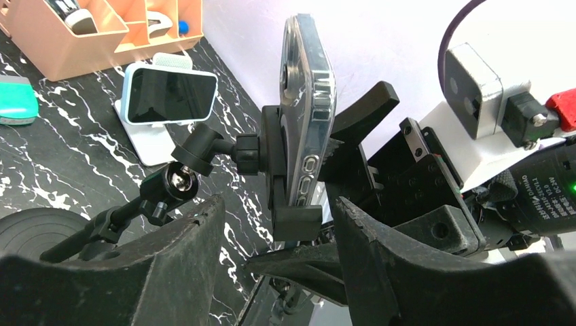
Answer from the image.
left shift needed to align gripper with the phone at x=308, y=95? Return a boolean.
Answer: false
